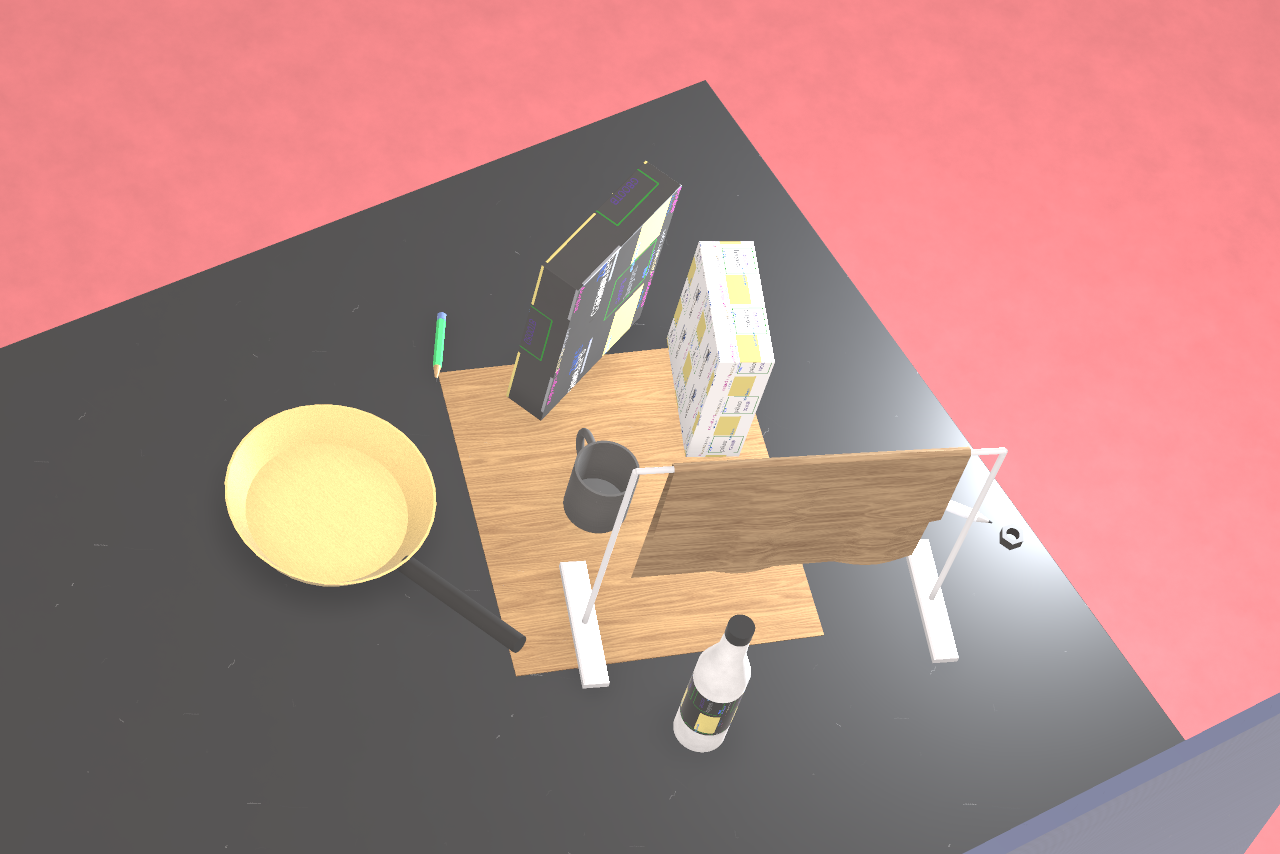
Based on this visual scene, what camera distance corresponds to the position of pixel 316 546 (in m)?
4.019

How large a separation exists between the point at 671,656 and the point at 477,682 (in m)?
0.228

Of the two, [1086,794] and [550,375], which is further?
[550,375]

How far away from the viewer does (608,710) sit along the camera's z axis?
3.977m

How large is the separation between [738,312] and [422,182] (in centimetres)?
146.4

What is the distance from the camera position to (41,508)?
13.077 ft

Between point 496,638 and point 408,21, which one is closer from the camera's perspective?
point 496,638

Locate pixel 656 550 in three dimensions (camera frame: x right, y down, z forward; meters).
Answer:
(0.018, 0.136, 3.925)

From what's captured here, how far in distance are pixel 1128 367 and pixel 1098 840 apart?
1.907 metres

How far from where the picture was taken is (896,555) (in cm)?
403.8

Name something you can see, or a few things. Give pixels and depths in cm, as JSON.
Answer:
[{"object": "box", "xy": [720, 349], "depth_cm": 402.5}, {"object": "pan", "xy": [341, 504], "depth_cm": 405.6}]

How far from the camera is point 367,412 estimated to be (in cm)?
408.1

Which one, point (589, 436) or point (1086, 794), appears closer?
point (1086, 794)

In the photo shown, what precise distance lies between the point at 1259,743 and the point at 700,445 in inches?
31.19

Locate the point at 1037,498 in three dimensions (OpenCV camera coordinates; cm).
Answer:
(59.5, 10.7, 531.9)

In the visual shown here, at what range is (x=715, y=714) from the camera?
12.784 ft

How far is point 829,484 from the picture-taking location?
3842 mm

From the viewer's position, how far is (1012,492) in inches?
209.34
